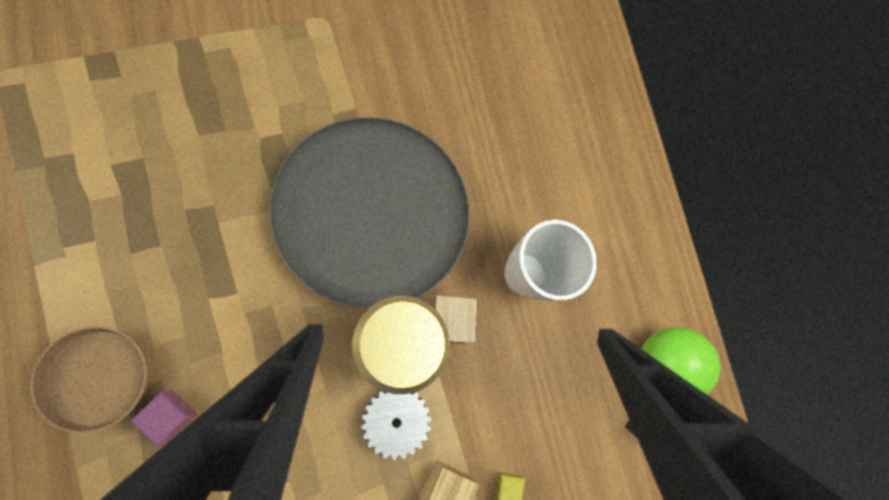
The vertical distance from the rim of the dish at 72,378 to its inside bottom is 1.1cm.
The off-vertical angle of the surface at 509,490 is 88 deg.
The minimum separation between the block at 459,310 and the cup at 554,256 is 3.3cm.
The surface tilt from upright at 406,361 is 90 deg.
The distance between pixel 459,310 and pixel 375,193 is 12.2cm.
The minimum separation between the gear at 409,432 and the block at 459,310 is 3.8cm.
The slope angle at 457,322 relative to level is 0 deg.
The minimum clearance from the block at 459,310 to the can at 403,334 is 0.5cm.
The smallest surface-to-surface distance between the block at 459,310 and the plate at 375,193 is 0.6cm.
